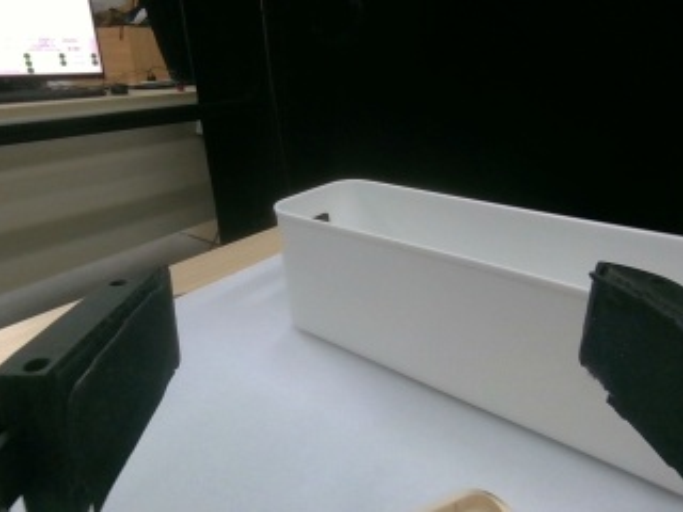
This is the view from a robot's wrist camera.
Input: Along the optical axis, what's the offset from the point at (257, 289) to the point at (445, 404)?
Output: around -5.0 in
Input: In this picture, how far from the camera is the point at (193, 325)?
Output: around 13.6 in
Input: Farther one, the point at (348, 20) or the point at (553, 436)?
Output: the point at (348, 20)
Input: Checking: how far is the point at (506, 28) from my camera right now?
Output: around 31.8 in
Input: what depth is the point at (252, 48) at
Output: around 49.8 in
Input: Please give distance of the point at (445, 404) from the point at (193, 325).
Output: around 7.5 in
